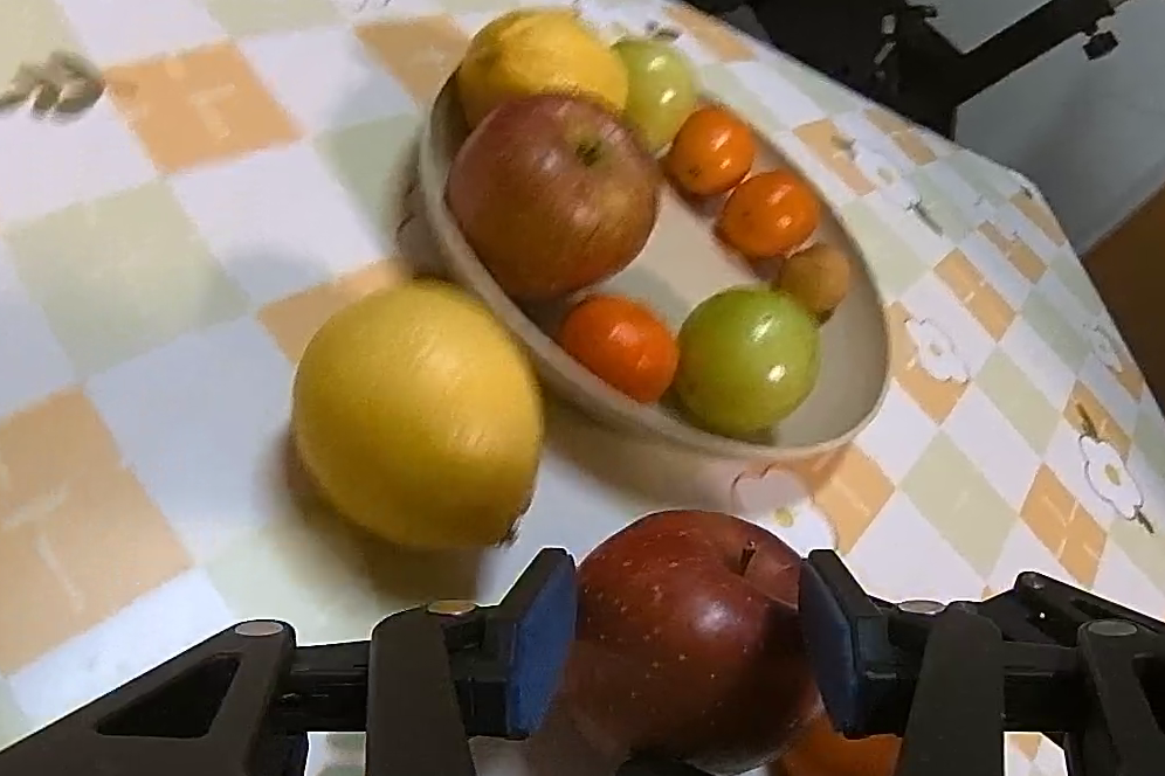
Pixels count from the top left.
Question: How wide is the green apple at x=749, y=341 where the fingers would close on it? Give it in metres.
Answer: 0.044 m

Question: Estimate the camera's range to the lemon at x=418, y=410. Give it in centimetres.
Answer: Somewhere near 17.6 cm.

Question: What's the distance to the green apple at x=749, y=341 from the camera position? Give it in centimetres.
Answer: The camera is 26.6 cm from the green apple at x=749, y=341.

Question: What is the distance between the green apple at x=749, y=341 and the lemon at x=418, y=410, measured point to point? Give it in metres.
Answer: Approximately 0.118 m.

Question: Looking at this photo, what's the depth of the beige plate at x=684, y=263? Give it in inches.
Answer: 13.2 in from the camera.

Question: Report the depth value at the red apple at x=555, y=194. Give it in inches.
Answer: Roughly 9.2 in from the viewpoint.

